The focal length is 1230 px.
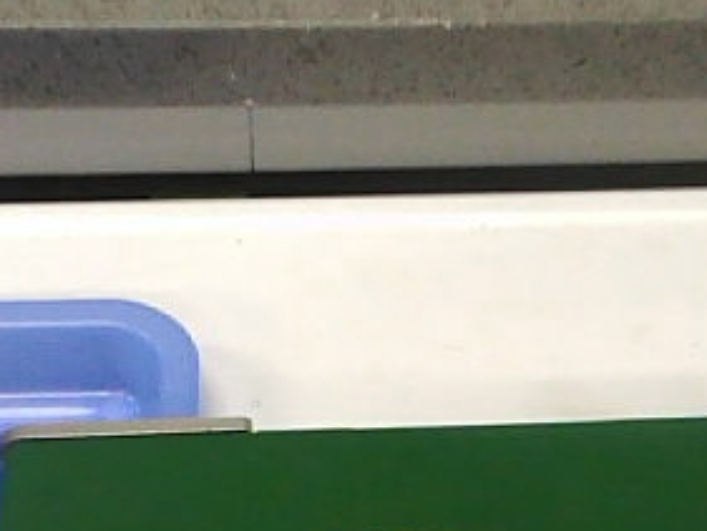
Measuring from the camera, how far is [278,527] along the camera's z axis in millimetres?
360

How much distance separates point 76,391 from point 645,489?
221mm

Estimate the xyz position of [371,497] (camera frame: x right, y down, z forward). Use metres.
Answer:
(0.005, 0.070, 0.369)

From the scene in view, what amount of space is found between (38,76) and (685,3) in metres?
0.27

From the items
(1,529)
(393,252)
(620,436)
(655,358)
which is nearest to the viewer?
(1,529)

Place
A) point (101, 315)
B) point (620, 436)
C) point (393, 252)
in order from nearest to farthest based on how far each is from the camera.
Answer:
point (620, 436) → point (101, 315) → point (393, 252)

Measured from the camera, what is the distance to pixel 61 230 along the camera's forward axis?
543 mm

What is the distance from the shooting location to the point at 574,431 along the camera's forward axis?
38.8cm

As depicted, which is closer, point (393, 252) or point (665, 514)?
point (665, 514)

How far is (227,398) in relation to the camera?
47.9 cm

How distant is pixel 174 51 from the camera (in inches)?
19.63

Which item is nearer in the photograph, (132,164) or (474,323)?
(474,323)

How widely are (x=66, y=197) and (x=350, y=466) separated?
0.24 m

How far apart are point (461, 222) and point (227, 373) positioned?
13.5cm

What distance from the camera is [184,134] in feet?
1.75

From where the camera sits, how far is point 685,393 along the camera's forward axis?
1.603ft

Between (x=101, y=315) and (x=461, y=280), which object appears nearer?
(x=101, y=315)

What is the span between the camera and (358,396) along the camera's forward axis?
0.48m

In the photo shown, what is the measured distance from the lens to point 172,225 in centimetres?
54.8

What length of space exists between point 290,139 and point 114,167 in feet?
0.26

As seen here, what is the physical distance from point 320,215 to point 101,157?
0.327 ft

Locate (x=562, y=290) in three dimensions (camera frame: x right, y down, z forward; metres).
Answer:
(0.089, 0.011, 0.528)

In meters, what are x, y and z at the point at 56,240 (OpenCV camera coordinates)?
(-0.130, -0.011, 0.539)
